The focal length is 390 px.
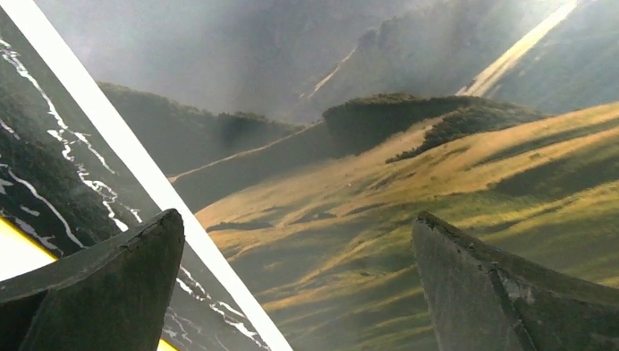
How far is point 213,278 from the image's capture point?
0.752 feet

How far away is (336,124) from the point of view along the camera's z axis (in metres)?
0.146

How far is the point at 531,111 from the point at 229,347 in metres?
0.254

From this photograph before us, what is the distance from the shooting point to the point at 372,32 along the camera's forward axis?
0.401 ft

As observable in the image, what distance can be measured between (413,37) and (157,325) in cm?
12.2

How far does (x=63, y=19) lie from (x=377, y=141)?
4.90 inches

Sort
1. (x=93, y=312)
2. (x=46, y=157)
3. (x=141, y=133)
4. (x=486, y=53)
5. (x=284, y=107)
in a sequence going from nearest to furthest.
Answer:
(x=93, y=312)
(x=486, y=53)
(x=284, y=107)
(x=141, y=133)
(x=46, y=157)

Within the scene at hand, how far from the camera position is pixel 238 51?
13.4 cm

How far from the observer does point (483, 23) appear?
0.115 meters

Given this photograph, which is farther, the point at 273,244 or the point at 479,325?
the point at 273,244

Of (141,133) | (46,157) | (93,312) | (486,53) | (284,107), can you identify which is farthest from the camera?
(46,157)

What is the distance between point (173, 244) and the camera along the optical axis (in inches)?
5.40

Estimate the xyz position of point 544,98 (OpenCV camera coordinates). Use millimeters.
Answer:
(76, -25, 126)

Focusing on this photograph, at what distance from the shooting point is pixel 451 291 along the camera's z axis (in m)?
0.112

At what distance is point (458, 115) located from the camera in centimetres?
13.5

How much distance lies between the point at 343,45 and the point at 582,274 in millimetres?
148

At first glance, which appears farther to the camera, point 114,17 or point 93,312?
point 114,17

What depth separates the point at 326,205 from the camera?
174 mm

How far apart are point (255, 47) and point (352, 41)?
0.033 metres

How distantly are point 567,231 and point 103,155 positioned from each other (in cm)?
20.7

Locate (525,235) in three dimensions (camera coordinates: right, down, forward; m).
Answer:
(0.091, 0.026, 0.164)

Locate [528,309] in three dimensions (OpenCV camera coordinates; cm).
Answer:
(4.2, 2.6, 7.5)

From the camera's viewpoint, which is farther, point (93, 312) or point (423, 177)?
point (423, 177)
